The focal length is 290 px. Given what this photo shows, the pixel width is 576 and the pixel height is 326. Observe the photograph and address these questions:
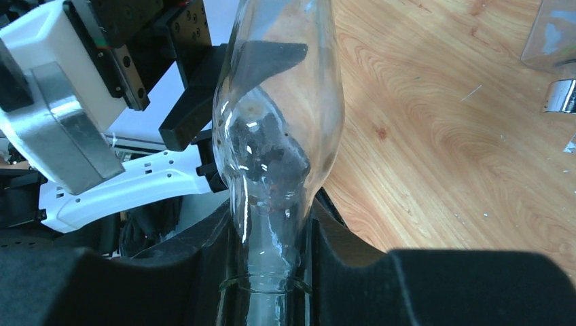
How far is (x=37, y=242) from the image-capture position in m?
0.341

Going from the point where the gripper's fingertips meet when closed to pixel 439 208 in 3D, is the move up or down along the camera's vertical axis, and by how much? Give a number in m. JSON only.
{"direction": "down", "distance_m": 0.030}

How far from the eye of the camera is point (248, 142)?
0.093m

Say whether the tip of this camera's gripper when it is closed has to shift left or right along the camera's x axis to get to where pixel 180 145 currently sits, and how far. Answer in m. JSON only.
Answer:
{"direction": "left", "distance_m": 0.060}

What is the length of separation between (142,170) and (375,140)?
301 mm

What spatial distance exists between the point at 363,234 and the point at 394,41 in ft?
0.815

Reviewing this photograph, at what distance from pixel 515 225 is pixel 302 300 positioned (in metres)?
0.260

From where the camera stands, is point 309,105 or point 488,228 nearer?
point 309,105

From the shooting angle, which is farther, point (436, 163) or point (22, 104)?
point (436, 163)

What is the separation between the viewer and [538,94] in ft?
0.852

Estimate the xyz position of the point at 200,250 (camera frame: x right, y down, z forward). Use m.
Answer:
(-0.022, 0.023, 0.076)

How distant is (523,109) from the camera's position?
26.6 centimetres

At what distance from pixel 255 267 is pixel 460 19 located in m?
0.349

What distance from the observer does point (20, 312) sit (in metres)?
0.030

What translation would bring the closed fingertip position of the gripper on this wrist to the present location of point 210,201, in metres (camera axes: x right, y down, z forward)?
(-0.163, 0.071, 0.509)

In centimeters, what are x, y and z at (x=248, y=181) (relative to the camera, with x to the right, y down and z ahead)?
(-1.2, 0.7, 9.7)

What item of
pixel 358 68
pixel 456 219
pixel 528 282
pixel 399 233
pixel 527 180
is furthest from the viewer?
pixel 358 68

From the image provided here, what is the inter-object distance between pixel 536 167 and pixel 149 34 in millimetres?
323

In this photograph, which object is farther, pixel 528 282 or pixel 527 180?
pixel 527 180

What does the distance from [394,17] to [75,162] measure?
1.274ft

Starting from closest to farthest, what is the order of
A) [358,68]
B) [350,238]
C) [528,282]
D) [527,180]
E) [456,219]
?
[528,282] → [350,238] → [527,180] → [456,219] → [358,68]

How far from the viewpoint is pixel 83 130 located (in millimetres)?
109

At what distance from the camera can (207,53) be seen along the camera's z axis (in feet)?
0.731

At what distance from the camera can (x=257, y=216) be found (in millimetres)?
99

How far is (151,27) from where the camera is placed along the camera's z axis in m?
0.170

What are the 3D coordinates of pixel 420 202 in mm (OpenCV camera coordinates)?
(151, 46, 325)

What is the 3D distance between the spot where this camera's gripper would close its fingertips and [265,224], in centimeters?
5.0
